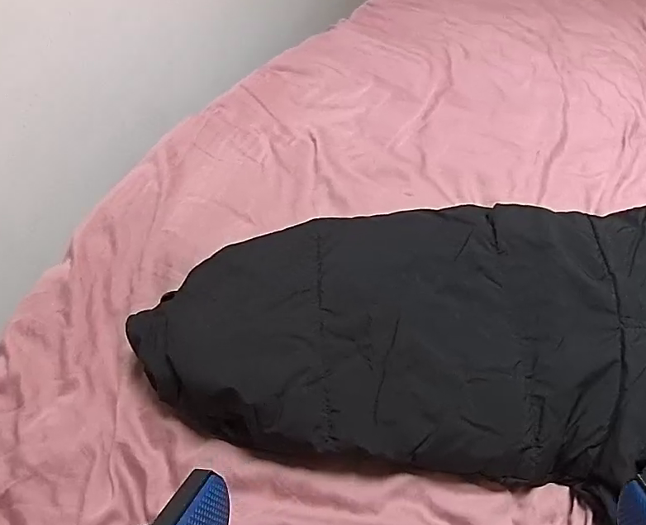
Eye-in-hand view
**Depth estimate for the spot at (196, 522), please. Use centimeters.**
9.4

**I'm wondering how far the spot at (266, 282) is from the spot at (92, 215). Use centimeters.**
24.6

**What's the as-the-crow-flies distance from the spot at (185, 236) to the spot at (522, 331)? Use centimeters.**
30.0

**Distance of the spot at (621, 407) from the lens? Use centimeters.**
28.2

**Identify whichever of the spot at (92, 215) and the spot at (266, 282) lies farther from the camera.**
spot at (92, 215)

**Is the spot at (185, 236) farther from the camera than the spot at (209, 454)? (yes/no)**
Yes.

